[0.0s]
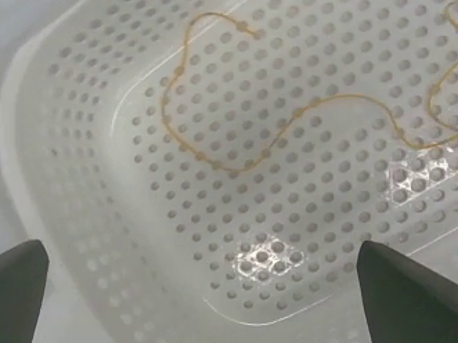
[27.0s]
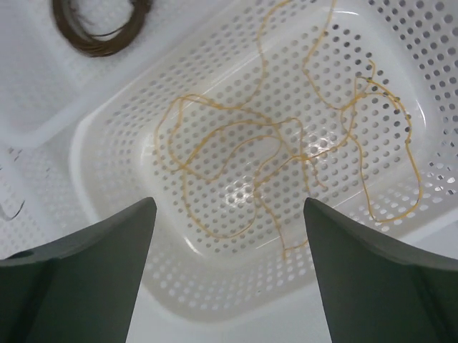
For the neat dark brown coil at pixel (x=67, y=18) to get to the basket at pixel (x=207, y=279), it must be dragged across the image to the right.
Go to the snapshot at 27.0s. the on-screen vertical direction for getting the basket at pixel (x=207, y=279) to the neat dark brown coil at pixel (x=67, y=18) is up
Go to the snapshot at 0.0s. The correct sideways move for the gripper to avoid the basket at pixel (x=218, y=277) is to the left.
